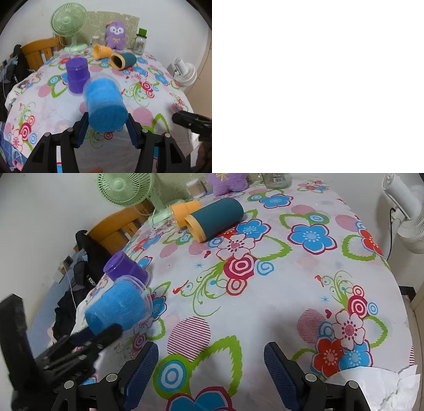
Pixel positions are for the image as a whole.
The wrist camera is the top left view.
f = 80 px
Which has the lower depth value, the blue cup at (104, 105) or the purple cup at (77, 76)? the blue cup
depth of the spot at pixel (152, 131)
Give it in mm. 147 mm
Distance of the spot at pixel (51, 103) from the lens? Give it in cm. 17.5 cm
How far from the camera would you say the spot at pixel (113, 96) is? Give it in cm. 9.6 cm
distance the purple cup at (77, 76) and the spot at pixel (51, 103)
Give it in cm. 10.3 cm
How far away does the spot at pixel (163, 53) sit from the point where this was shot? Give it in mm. 568 mm
